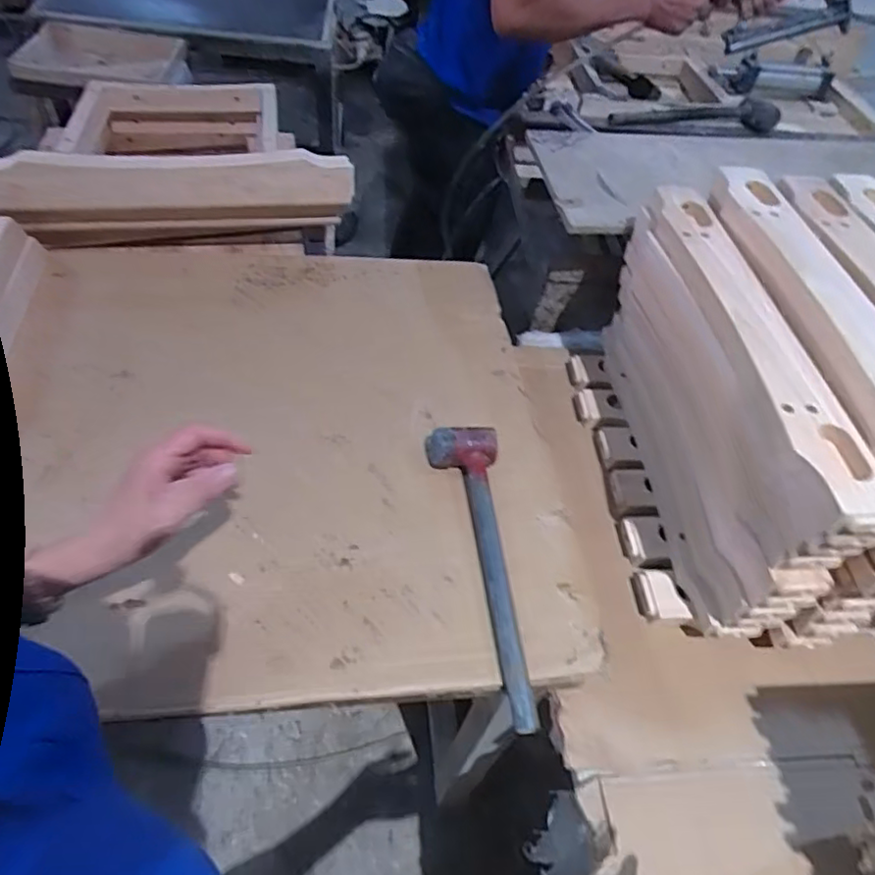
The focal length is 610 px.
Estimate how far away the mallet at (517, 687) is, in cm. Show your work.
Opposite edges: (468, 427), (515, 733)
Physical size ≈ 30.4 cm
Size in pixels = sqrt((515 - 468)^2 + (733 - 427)^2) = 310 px
Distance = focal length * physical size / size in pixels = 610 * 30.4 / 310 = 59.8 cm
